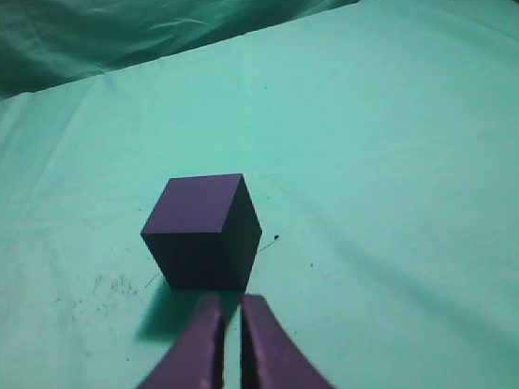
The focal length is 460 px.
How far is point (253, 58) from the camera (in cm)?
59.2
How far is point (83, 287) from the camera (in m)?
0.35
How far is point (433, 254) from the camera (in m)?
0.28
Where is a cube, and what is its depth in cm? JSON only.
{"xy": [201, 233], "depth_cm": 27.4}
